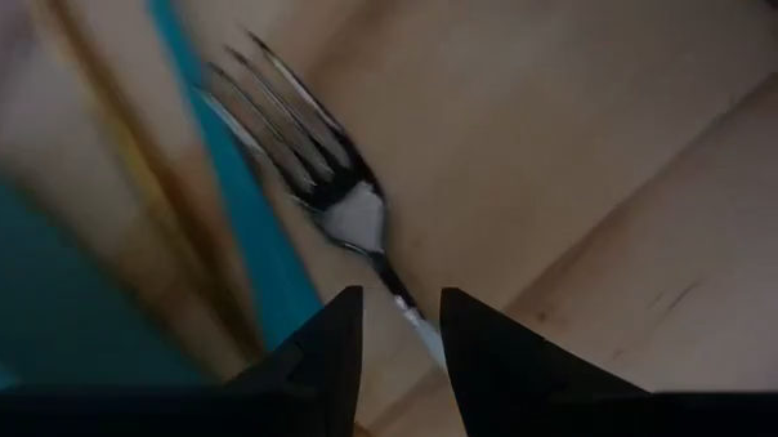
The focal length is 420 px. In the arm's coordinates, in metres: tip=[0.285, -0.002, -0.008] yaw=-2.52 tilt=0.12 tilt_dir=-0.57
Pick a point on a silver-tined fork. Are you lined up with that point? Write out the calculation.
Silver-tined fork: pixel (341, 194)
Going straight down, the gripper lands at: (406, 299)
Offset right in the picture: about -0.017 m
Offset up in the picture: about 0.029 m
Picture right, in the arm's axes = (cos(yaw), sin(yaw)) = (cos(-2.52), sin(-2.52)) = (-0.813, -0.582)
Picture up, in the arm's axes = (-sin(yaw), cos(yaw)) = (0.582, -0.813)
Move = offset right * picture right + offset up * picture up = -0.017 * (-0.813, -0.582) + 0.029 * (0.582, -0.813) = (0.031, -0.014) m
Goal = tip + move = (0.285, -0.002) + (0.031, -0.014) = (0.316, -0.016) m
Distance to move = sqrt(0.031^2 + (-0.014)^2) = 0.034 m
Lined up (within 0.02 m)? 0.034 >= 0.02, so no
